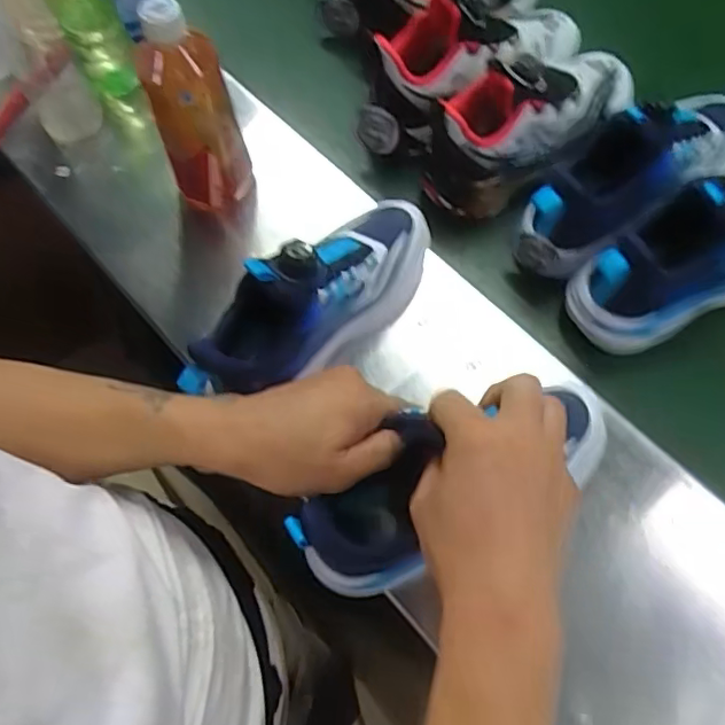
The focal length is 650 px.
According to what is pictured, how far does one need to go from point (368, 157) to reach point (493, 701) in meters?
0.543

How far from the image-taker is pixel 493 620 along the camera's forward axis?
30.2cm

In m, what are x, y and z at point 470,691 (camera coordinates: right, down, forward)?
(0.050, 0.152, 0.296)

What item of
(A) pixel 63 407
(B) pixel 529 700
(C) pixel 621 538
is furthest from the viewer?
(C) pixel 621 538

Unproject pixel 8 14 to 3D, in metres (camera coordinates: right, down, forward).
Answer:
(-0.395, -0.388, 0.735)

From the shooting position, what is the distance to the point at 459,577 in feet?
1.021

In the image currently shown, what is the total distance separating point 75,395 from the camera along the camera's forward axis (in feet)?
1.375

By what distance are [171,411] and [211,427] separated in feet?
0.094

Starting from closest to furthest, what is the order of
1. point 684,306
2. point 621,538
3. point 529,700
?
point 529,700 < point 621,538 < point 684,306

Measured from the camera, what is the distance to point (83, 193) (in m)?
0.650

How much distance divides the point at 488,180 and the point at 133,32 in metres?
0.421

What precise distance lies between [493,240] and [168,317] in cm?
31.4

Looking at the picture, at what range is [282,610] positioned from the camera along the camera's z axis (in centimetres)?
51.9

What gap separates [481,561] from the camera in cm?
31.0

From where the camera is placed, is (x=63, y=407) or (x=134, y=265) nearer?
(x=63, y=407)

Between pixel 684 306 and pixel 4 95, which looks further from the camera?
pixel 4 95

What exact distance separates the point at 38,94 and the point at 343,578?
1.875 ft

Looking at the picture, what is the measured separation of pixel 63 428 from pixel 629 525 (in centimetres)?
41.1

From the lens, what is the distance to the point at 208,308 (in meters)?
0.594

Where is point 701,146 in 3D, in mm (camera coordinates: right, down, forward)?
(303, -193, 586)

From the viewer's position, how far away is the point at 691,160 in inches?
22.76

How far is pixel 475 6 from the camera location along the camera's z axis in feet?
1.986

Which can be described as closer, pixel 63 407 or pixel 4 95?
pixel 63 407
